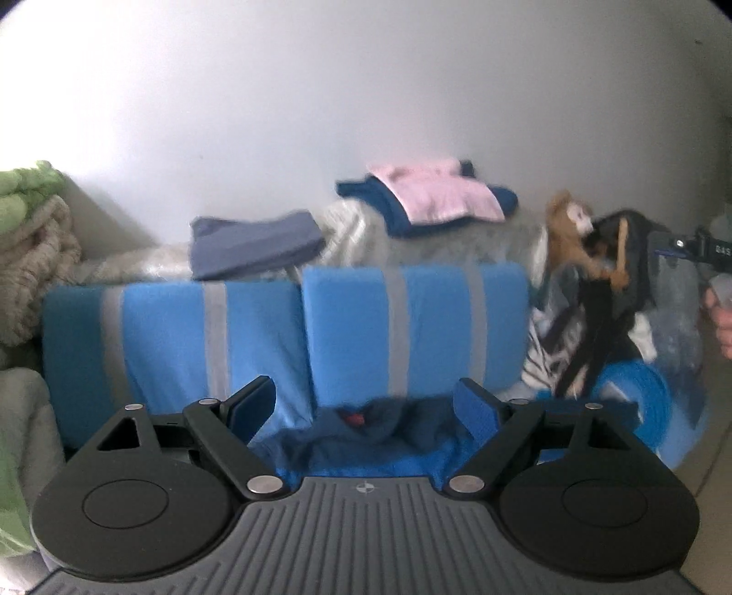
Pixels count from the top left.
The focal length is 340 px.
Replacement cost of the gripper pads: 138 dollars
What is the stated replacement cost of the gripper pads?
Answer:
138 dollars
how far away is the blue striped cloth seen at (297, 329) from the camera in this shot
Round it. Use a full sentence.
Answer:
The camera is 27 inches from the blue striped cloth seen at (297, 329).
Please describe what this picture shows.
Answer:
A black gripper extends toward blue cushion-like objects with grey stripes, with folded fabrics and assorted household items arranged around them against a pale wall.
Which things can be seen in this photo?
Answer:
Blue padded objects with grey stripes, folded and crumpled fabrics, a brown plush toy, a bright blue round object and a black gripper are visible.
What's the z-distance of the crumpled dark blue garment seen at (366, 435) from the camera? Round it. Use a full sentence.
Answer:
The crumpled dark blue garment seen at (366, 435) sits about 26 inches away.
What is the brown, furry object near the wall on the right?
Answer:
A plush toy
